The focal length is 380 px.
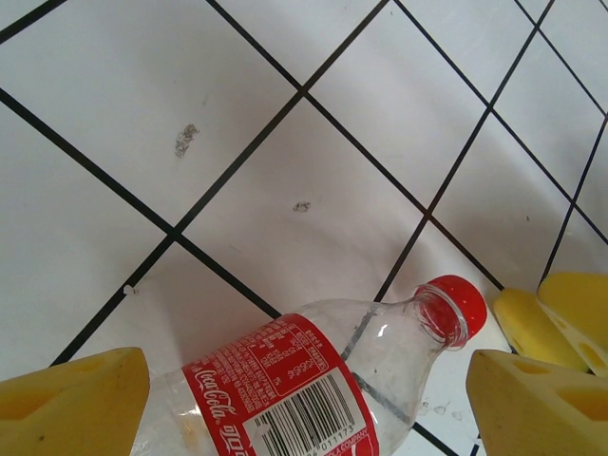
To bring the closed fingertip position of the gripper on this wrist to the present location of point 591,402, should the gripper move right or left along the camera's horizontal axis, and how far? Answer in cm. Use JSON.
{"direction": "right", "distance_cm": 5.3}

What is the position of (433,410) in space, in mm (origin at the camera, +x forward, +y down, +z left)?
(201, 97, -71)

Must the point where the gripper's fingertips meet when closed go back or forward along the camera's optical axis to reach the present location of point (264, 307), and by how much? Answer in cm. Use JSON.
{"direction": "forward", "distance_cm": 7.9}

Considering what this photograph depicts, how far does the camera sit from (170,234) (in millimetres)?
161

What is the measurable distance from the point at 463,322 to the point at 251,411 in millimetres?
100

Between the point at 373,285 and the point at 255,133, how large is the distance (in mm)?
98

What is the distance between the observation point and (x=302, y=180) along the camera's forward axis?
19.0 cm

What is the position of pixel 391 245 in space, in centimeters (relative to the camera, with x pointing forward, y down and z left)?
(20.6, 0.8, -4.9)

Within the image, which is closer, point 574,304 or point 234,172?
point 574,304

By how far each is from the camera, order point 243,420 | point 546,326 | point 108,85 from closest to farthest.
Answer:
point 243,420, point 108,85, point 546,326

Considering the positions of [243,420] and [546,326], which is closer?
[243,420]

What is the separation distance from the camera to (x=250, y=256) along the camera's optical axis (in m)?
0.17

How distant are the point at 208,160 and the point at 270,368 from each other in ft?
0.32

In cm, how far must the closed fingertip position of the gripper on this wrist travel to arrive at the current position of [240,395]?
3.0

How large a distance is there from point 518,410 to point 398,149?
0.548 feet

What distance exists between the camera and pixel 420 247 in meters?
0.21

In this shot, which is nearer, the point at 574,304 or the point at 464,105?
the point at 574,304

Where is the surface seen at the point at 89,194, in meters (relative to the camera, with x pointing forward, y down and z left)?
(0.151, -0.014, 0.086)

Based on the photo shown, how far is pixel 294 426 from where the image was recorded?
0.355 ft

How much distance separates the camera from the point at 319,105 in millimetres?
201

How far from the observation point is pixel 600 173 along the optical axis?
0.30 metres

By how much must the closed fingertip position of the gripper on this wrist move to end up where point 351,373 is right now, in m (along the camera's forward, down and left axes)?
(0.037, 0.016, -0.016)

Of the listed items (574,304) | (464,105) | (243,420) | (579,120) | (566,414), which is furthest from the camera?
(579,120)

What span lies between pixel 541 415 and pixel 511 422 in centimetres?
1.1

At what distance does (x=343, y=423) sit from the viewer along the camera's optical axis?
0.11 metres

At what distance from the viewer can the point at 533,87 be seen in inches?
10.98

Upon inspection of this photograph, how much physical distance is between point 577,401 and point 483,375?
0.064 feet
